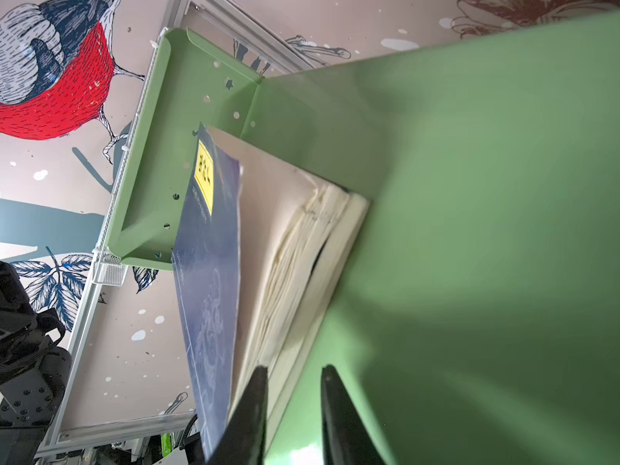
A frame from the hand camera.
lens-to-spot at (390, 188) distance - 10.4cm
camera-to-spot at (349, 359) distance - 10.6cm
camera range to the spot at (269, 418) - 12.0cm
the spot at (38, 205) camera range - 47.7cm
